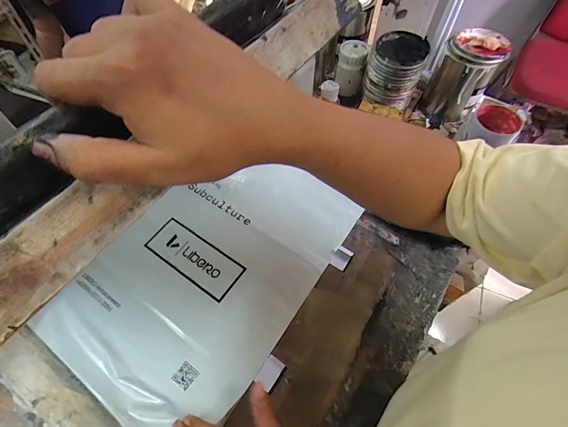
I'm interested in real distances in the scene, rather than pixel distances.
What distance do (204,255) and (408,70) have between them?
512mm

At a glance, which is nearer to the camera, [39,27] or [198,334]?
[198,334]

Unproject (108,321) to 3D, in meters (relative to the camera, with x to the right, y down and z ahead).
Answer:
(-0.276, 0.169, 0.493)

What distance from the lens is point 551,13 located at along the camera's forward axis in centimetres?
144.0

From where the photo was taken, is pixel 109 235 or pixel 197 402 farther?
pixel 197 402

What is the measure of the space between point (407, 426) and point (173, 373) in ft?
1.022

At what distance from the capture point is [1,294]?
152 mm

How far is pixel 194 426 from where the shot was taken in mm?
382

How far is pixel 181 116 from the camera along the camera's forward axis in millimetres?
163

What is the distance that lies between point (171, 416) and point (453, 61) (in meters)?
0.758

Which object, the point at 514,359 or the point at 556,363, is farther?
the point at 514,359

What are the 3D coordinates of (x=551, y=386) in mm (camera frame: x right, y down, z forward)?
(177, 115, 215)

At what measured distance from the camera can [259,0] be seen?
0.246m

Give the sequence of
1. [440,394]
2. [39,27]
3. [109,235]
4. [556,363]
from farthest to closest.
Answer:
[39,27], [440,394], [556,363], [109,235]

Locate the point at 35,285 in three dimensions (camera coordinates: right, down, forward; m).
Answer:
(-0.128, 0.037, 0.161)

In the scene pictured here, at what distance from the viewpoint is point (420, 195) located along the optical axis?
0.296 m

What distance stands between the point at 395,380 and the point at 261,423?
195mm

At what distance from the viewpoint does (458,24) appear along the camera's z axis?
75.59 inches

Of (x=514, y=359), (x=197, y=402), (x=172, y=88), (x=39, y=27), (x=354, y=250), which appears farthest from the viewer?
(x=39, y=27)

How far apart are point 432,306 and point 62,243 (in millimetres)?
502

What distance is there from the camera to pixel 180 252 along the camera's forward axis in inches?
21.76

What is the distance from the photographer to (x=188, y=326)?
19.31 inches

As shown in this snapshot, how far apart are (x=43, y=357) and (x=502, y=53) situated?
0.916 m
